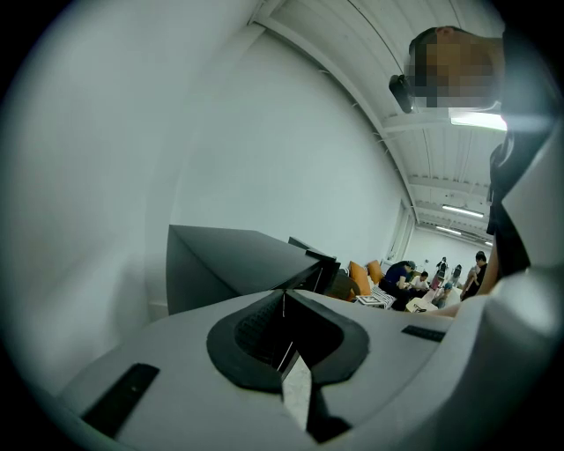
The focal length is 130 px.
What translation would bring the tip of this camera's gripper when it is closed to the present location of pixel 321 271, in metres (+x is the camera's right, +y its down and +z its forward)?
(0.129, 0.114, 0.336)

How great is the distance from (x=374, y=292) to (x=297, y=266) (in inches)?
80.63

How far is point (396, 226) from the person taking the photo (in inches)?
110.86

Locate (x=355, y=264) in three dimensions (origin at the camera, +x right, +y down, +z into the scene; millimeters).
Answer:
(1018, 561, 1680)

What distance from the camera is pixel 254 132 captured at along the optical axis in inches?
30.01

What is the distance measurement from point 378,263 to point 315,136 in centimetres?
244.1

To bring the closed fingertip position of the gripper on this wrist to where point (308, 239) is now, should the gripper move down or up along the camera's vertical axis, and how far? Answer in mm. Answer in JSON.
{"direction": "down", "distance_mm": 80}

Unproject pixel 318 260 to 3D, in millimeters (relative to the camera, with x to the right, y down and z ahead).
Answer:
(112, 111, 398)

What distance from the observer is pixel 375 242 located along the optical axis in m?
2.09

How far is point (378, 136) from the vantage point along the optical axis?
5.095 feet

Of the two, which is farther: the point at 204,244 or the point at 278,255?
the point at 278,255

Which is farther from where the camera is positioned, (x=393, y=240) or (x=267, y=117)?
(x=393, y=240)

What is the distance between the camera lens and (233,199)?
31.20 inches

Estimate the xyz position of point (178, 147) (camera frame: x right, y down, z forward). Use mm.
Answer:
(-570, -423, 558)

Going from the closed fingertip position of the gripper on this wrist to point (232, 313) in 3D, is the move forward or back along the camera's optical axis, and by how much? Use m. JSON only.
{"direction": "back", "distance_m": 0.041}

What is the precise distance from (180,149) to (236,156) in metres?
0.33

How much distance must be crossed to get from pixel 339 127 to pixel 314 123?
383 mm

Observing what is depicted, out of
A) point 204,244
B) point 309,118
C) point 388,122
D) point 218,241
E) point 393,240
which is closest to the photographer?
point 204,244

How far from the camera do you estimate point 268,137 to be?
2.683ft

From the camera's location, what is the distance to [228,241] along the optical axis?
0.34 meters

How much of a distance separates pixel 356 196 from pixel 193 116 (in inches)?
67.24

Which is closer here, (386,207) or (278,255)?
(278,255)

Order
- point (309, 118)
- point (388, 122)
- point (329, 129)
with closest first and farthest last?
point (309, 118), point (329, 129), point (388, 122)

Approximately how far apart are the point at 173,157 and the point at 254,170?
0.49 m

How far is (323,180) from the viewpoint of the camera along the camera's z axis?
3.763 ft

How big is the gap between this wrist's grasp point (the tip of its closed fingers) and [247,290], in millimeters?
76

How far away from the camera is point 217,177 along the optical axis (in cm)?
71.4
